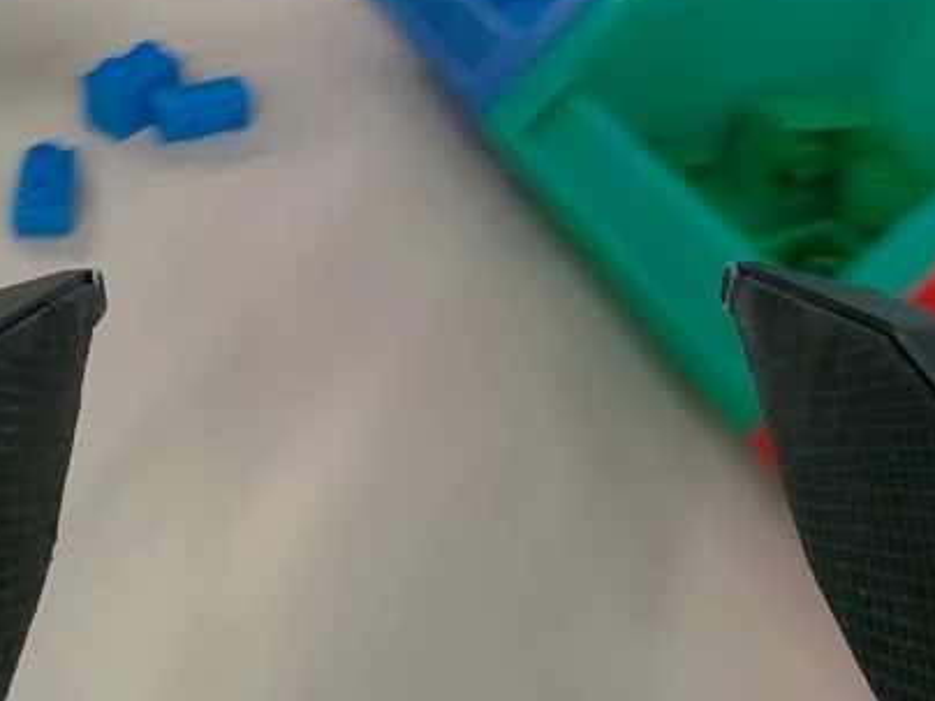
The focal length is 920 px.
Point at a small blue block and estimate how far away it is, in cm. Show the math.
Position in the image: (47, 195)
Edges: (15, 190), (77, 190)
Size in the image = 77 - 15 = 62 px
Real size: about 1.7 cm
Distance from the camera = focal length * real size / size in the image = 920 * 1.7 / 62 = 25.2 cm
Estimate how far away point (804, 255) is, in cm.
24.4
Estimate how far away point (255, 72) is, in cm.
33.1
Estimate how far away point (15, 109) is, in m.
0.30
